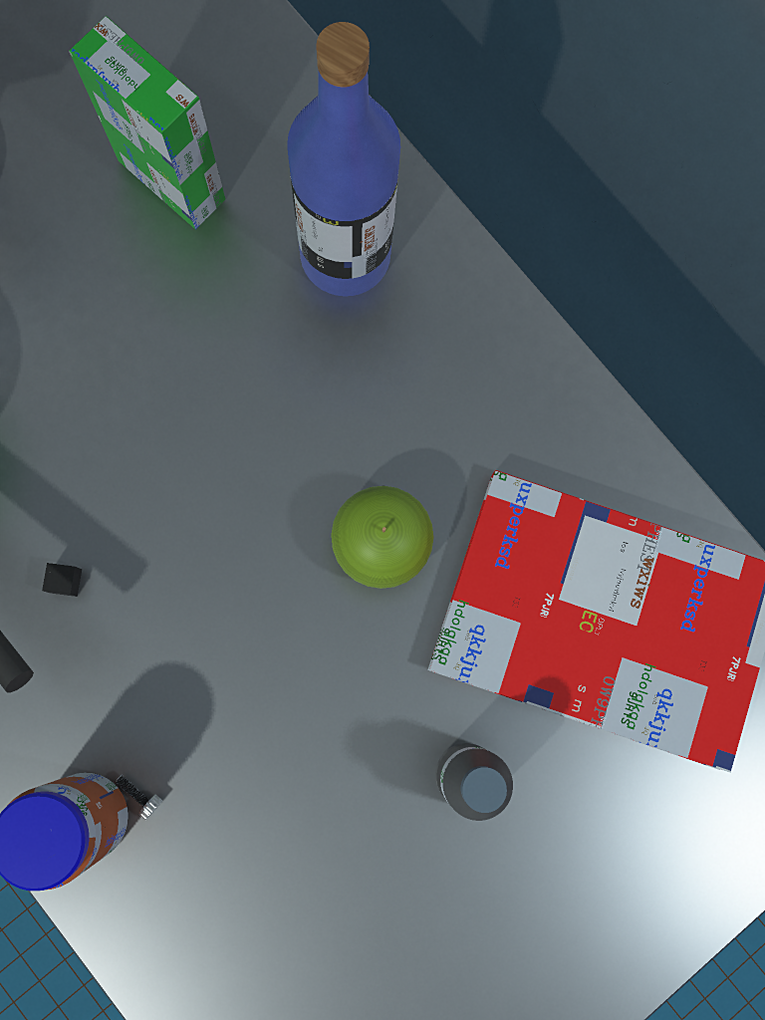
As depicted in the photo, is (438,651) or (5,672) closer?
(5,672)

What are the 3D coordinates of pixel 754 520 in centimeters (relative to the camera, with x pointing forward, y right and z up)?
(137.8, 47.3, -1.3)

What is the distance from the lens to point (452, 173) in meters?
1.441

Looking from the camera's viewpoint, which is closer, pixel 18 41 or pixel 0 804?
pixel 0 804

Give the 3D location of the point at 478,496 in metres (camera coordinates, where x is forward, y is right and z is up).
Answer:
(0.881, 0.078, 0.011)

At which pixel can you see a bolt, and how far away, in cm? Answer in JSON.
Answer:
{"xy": [139, 798], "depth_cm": 82.6}

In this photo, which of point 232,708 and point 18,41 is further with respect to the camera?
point 18,41

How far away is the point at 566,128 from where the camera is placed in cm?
111.3

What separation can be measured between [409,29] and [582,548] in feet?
2.380

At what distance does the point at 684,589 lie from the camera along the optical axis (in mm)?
850

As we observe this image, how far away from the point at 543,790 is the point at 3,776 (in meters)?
0.418

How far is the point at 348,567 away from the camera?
81.7cm

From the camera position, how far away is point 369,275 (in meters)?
0.872

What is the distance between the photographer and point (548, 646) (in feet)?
2.755

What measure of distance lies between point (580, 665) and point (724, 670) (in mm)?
113

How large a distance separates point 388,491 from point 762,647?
0.316 m

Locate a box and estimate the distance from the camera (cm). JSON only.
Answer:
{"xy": [150, 121], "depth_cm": 74.8}

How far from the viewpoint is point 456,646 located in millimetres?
838

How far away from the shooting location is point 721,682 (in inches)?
33.04
